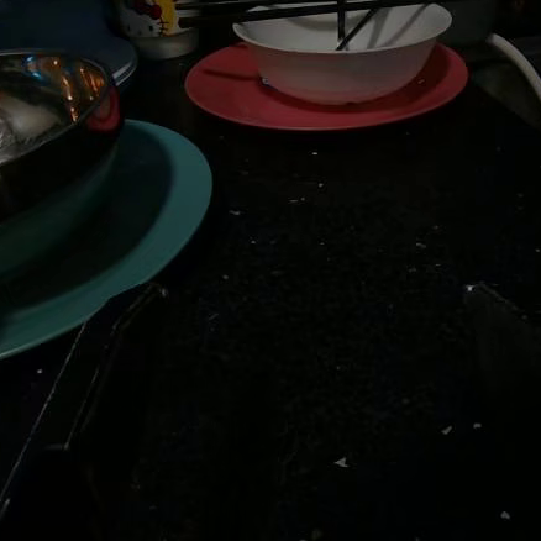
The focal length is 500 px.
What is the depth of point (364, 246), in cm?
25.2
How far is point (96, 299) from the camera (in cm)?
21.4
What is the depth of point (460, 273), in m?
0.232
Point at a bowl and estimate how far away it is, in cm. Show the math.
Pixel: (381, 62)
Edge pixels: (258, 66), (432, 49)
Size in the image = sqrt((432 - 258)^2 + (66 - 49)^2) = 175 px
Actual size ≈ 12.1 cm
Distance = focal length * actual size / size in the image = 500 * 12.1 / 175 = 34.6 cm
